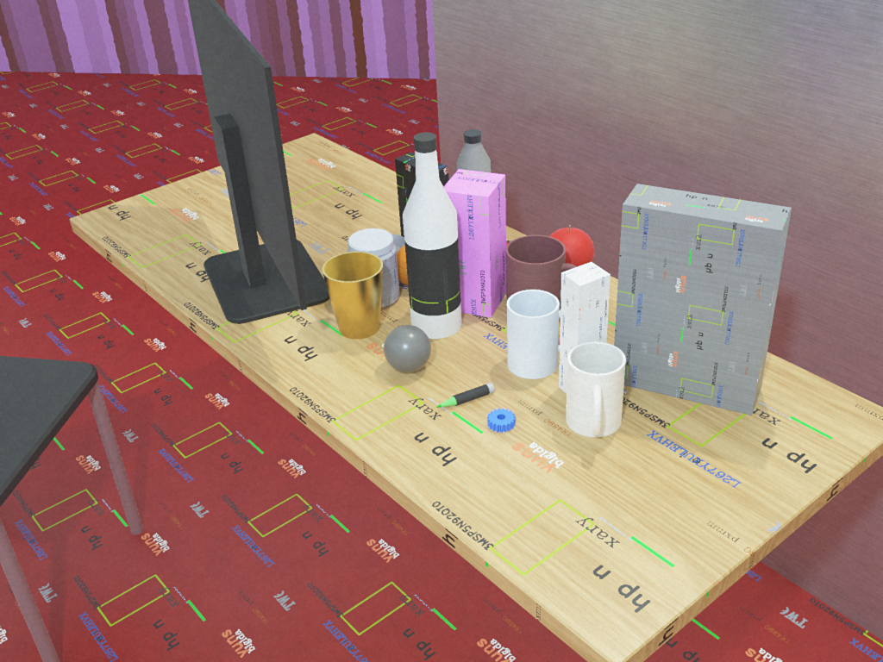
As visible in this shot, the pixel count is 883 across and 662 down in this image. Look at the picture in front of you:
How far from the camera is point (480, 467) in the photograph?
121.0 cm

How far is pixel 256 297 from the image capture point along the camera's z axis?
1.547 m

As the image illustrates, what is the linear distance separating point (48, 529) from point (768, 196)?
1.730 m

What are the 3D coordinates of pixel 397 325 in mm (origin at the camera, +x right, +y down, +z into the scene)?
(-67, -8, 1481)

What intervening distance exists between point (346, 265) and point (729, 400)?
57.9cm

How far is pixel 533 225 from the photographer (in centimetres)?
223.2

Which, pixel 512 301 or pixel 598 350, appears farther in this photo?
pixel 512 301

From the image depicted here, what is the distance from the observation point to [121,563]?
217.9 cm

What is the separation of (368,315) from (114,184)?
8.947 ft

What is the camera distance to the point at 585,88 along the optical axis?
6.361 feet

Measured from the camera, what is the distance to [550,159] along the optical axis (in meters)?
2.099

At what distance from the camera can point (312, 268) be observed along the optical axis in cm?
161.5

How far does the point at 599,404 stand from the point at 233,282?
68.8 centimetres

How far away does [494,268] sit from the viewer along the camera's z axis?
1457 millimetres

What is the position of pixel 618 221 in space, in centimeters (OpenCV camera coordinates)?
(36.3, -22.4, 201.5)

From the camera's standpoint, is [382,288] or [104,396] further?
[104,396]

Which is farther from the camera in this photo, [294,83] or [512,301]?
[294,83]
